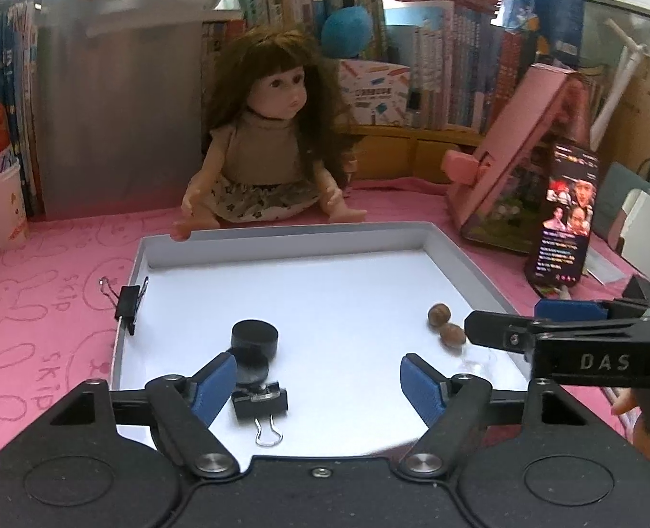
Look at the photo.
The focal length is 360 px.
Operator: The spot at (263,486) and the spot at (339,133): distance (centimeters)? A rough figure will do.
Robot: 42
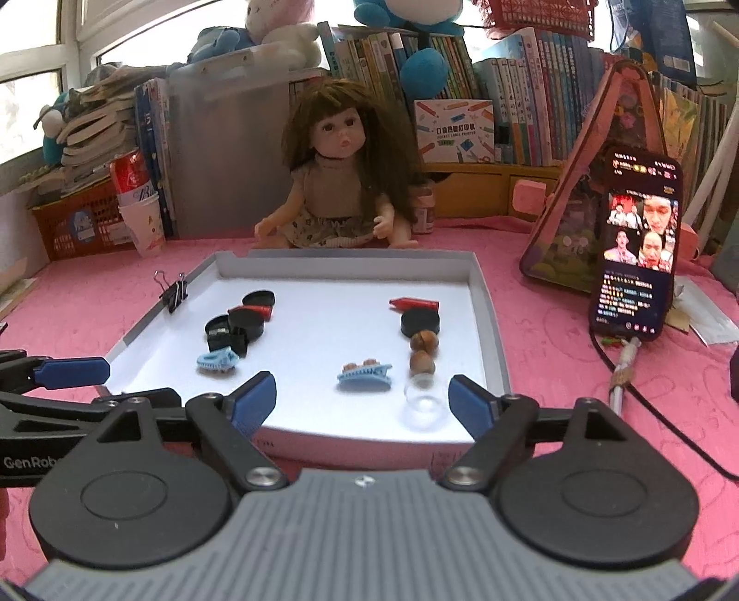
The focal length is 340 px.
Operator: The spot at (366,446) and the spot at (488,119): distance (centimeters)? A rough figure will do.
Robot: 46
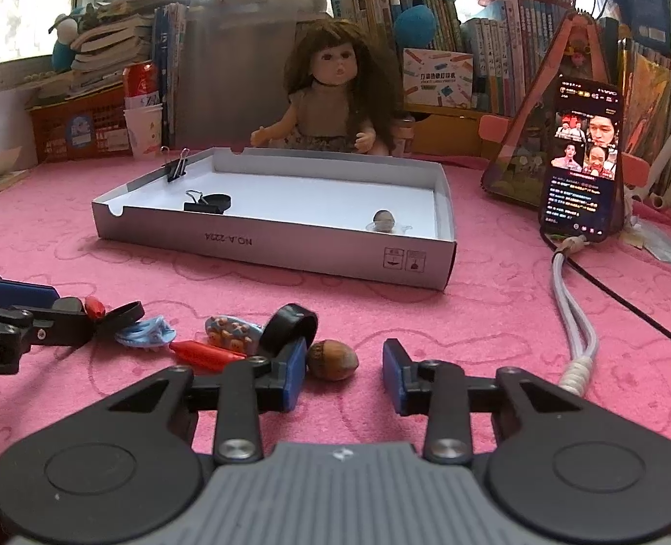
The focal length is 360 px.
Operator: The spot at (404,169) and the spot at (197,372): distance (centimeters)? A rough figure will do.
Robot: 34
